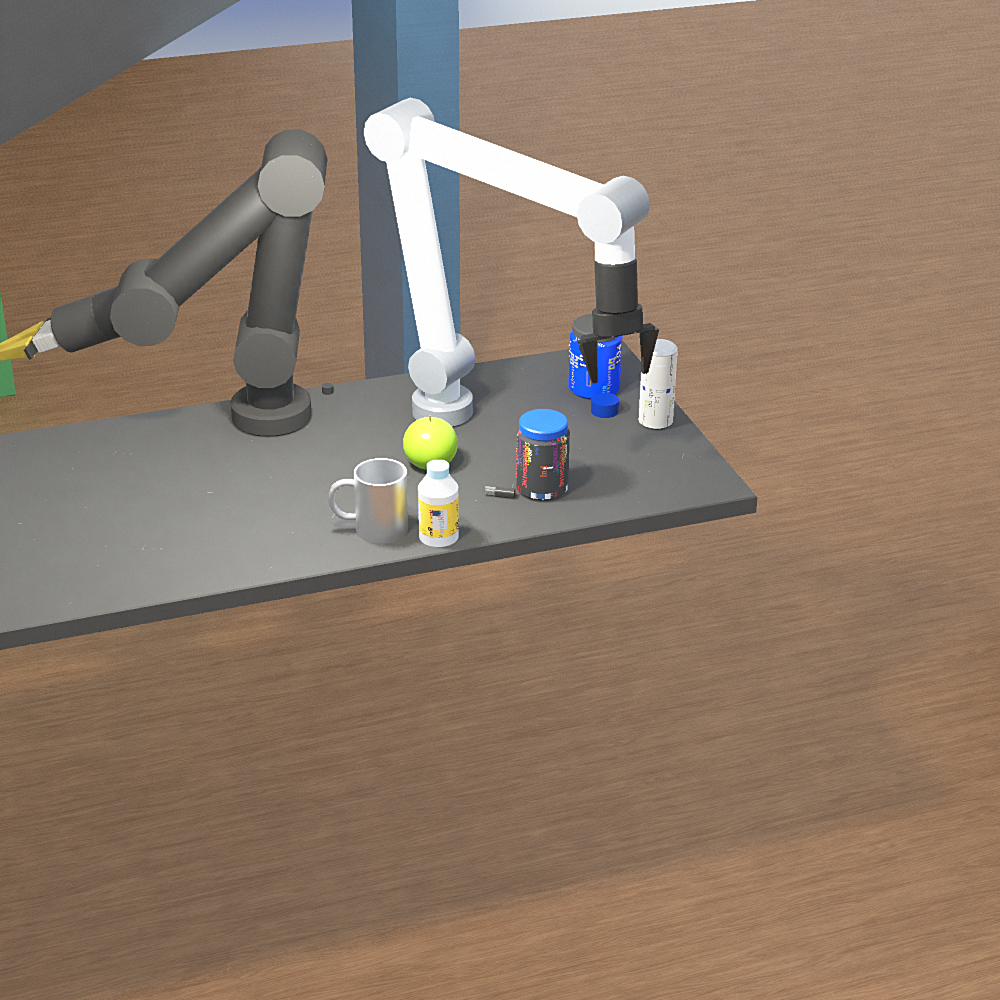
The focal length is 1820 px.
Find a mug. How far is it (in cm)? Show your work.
Position in the image: (377, 500)
Endpoints: (368, 460), (368, 541)
Size in pixels = 541 - 460 = 81 px
Real size ≈ 11.3 cm
Depth = focal length * real size / size in pixels = 1820 * 11.3 / 81 = 253.9 cm
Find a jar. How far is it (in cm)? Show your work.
Position in the image: (542, 454)
Endpoints: (541, 500), (544, 409)
Size in pixels = sqrt((544 - 541)^2 + (500 - 409)^2) = 91 px
Real size ≈ 13.1 cm
Depth = focal length * real size / size in pixels = 1820 * 13.1 / 91 = 262.0 cm
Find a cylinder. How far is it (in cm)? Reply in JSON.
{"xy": [604, 405], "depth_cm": 283.1}
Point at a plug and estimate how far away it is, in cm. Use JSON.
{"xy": [500, 491], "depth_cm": 263.4}
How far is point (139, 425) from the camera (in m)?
2.812
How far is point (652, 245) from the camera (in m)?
5.442
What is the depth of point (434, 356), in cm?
274.9
